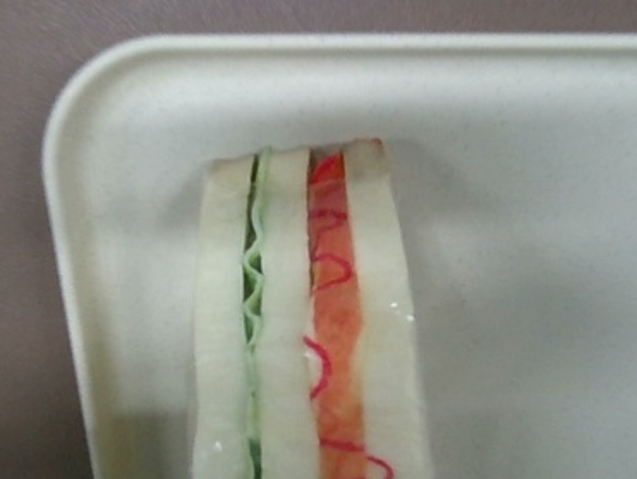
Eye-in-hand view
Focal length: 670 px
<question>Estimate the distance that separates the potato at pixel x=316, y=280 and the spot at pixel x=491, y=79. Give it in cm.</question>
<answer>Potato not found.</answer>
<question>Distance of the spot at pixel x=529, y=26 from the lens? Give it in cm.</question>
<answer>18.1 cm.</answer>
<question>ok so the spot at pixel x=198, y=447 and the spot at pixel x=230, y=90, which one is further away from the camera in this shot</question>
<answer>The spot at pixel x=230, y=90.</answer>
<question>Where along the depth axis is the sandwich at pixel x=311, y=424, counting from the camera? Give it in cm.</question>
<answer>13.8 cm.</answer>
